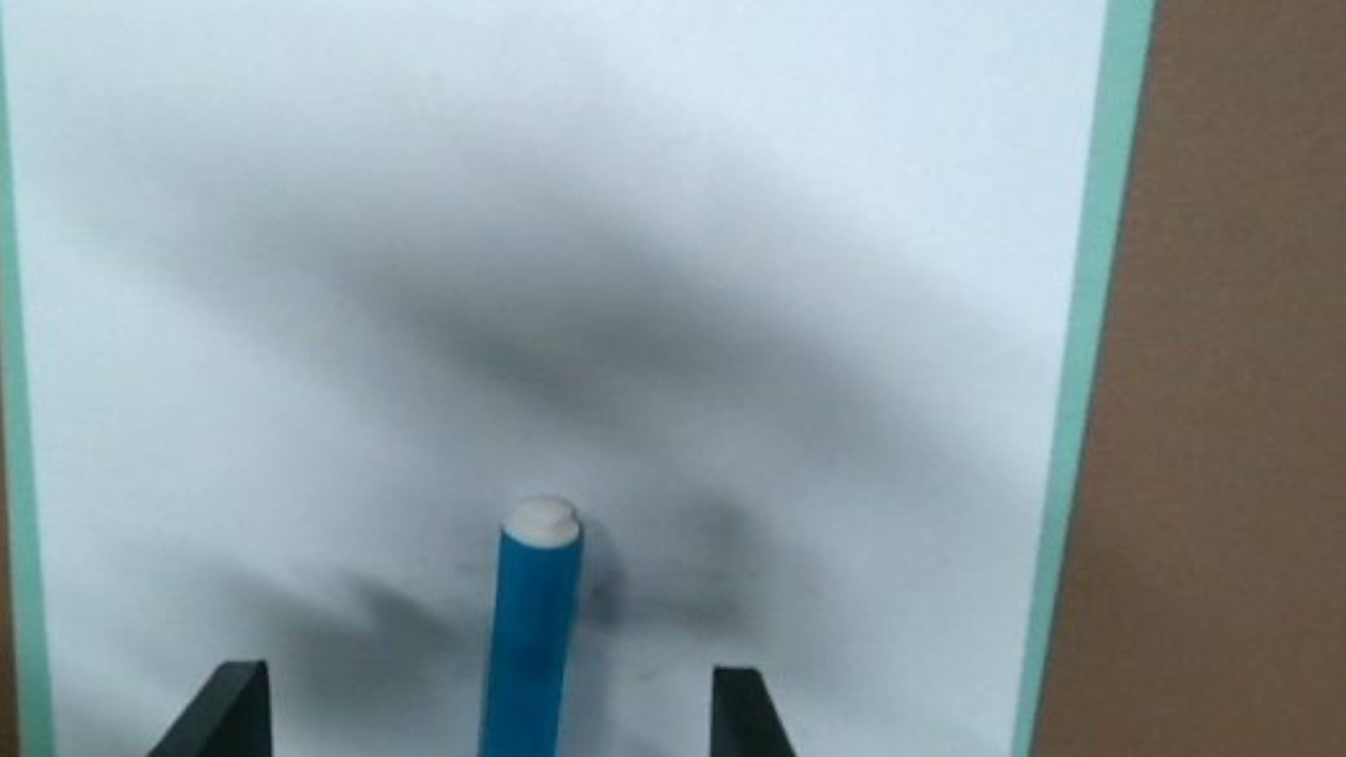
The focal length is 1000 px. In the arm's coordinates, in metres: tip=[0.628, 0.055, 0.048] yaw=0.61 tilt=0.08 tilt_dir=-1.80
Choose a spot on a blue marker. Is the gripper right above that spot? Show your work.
Blue marker: pixel (538, 569)
Going straight down, the gripper lands at: (518, 618)
Gap right in the picture ≈ 0.003 m
Gap up in the picture ≈ 0.010 m
Picture right, in the arm's axes = (cos(yaw), sin(yaw)) = (cos(0.61), sin(0.61)) = (0.820, 0.573)
Picture up, in the arm's axes = (-sin(yaw), cos(yaw)) = (-0.573, 0.820)
Move = gap right × picture right + gap up × picture up = 0.003 × (0.820, 0.573) + 0.010 × (-0.573, 0.820) = (-0.003, 0.010) m
Goal = tip + move = (0.628, 0.055) + (-0.003, 0.010) = (0.625, 0.065) m
Length of the move = √((-0.003)² + 0.010²) = 0.010 m
Lined up (within 0.02 m)? 0.010 < 0.02, so yes
